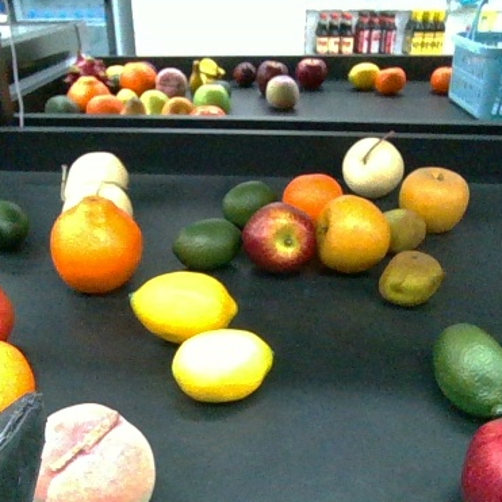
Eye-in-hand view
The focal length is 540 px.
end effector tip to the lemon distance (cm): 34
